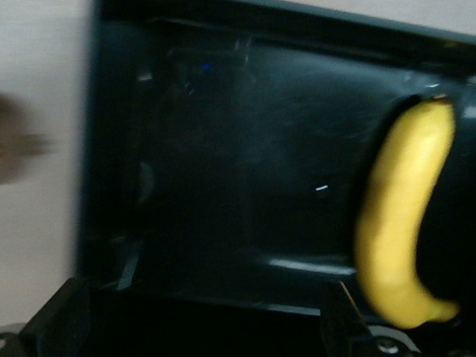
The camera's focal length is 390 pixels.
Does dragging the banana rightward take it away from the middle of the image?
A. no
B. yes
B
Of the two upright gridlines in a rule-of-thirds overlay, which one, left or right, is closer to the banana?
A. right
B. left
A
